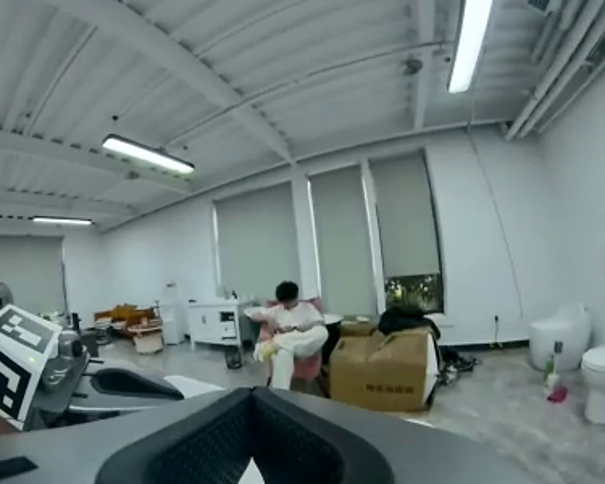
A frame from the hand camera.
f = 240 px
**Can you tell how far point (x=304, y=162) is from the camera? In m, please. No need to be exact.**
Approx. 3.41 metres

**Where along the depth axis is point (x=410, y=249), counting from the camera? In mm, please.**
Approx. 3025 millimetres

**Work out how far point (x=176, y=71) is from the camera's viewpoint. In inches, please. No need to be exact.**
Approx. 57 inches

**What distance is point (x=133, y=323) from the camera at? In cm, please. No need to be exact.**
Approx. 339 centimetres

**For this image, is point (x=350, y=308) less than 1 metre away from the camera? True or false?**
False

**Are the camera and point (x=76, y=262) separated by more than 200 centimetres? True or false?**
True

